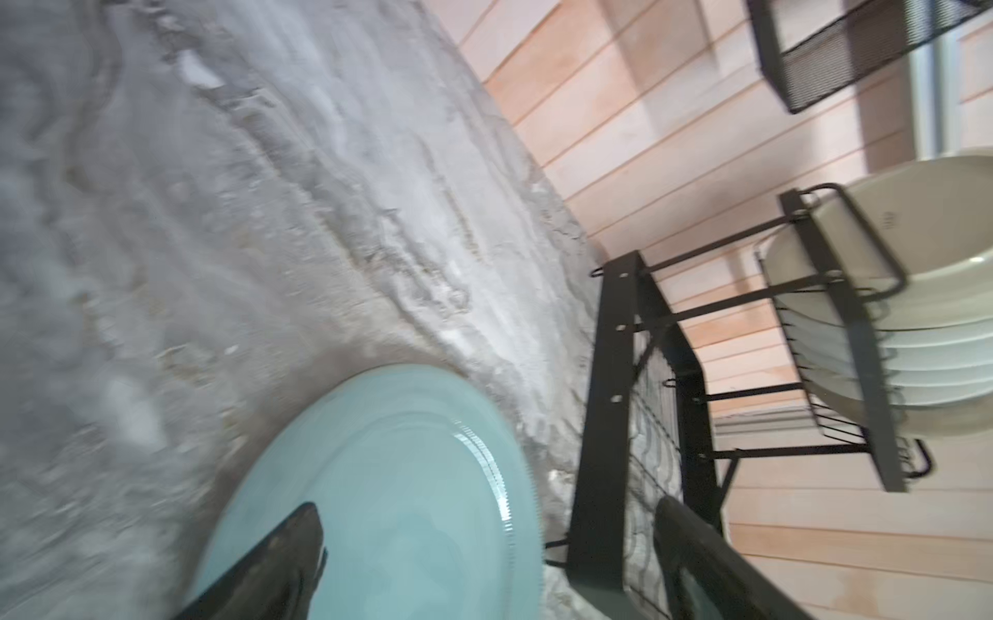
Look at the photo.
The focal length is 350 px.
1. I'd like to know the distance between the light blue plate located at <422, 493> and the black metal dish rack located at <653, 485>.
15.3 inches.
